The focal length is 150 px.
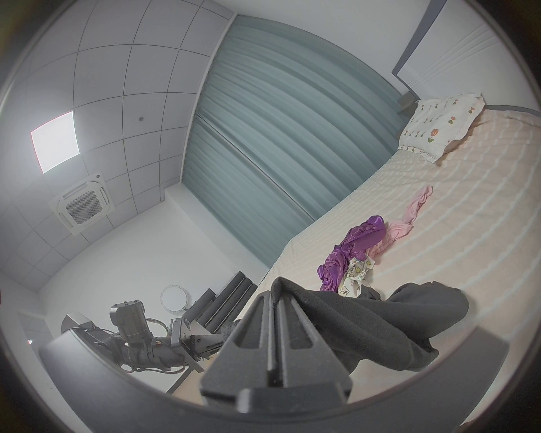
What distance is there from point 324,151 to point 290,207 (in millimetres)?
858

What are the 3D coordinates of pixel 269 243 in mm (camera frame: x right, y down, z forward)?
(-1, 486, 2630)

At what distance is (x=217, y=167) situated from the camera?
2.31 meters

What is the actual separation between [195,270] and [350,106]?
344.6 cm

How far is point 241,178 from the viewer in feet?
7.19

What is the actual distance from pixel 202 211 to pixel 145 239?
1342mm

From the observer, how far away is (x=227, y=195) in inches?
99.71

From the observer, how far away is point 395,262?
13.93 inches

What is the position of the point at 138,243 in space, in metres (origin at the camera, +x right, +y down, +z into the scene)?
(-2.633, 0.521, 2.296)

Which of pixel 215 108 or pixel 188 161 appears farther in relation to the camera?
pixel 188 161

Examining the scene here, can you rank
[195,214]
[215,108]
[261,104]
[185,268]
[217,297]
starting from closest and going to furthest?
[261,104] → [215,108] → [217,297] → [185,268] → [195,214]

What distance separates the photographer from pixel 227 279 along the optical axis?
2789mm

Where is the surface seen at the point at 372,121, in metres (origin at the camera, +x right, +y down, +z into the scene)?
(0.998, -0.928, 1.081)

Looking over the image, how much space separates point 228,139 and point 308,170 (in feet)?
4.11

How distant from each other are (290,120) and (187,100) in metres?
1.66

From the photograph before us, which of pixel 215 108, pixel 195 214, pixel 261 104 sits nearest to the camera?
pixel 261 104

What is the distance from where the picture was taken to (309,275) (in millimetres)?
775

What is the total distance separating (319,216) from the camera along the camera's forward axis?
1868mm

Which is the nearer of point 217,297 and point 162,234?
point 217,297

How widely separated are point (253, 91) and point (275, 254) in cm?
258.3

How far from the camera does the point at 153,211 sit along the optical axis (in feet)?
9.05

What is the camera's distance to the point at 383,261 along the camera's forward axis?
0.40 m

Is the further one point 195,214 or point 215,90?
point 195,214
